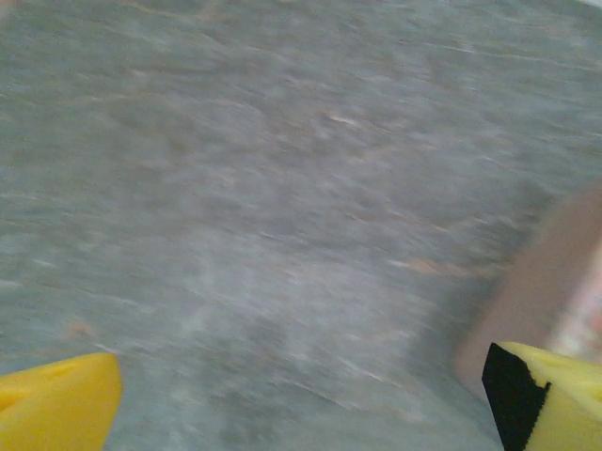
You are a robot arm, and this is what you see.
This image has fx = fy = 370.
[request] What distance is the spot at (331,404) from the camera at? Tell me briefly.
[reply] About 239 millimetres.
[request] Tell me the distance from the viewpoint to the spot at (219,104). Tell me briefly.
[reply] 294 millimetres from the camera.
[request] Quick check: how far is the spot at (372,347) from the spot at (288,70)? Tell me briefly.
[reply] The distance is about 227 millimetres.
